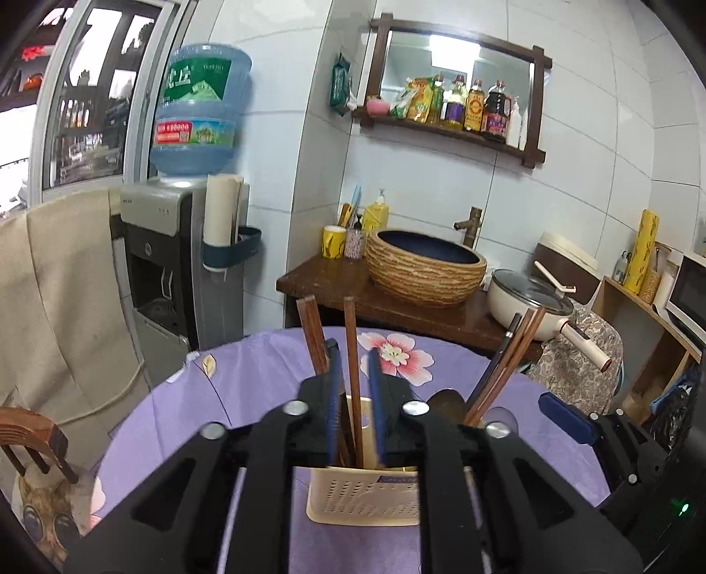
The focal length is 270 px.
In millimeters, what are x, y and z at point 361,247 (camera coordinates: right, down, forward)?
(32, -141, 1000)

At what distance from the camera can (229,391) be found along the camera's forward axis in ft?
1.158

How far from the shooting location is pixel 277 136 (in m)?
0.681

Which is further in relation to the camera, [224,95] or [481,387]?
[224,95]

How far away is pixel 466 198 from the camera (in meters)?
0.967

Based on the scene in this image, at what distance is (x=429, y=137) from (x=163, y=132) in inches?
36.33

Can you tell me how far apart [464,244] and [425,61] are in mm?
794

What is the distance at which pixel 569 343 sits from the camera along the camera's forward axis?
58.4 cm

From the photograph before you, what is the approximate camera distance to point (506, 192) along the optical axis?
2.985ft

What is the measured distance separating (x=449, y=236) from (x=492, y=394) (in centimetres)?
93.1

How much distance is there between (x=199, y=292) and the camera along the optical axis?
2.190 ft

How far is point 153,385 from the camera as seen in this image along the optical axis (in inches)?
33.69

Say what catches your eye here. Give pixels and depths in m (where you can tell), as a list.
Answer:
- water dispenser (176, 247)
- shelf (653, 336)
- brown chopstick (351, 349)
- woven basin (425, 270): 0.669 m
- wooden chair (31, 441)
- lidded pan (529, 300): 0.592 m

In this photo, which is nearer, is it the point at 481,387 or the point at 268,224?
the point at 481,387

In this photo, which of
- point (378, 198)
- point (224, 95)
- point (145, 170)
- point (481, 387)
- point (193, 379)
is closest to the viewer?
point (481, 387)

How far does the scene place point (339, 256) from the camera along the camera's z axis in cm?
102.0

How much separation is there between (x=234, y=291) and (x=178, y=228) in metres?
0.356

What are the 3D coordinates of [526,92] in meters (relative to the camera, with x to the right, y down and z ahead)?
(0.712, -0.795, 0.724)
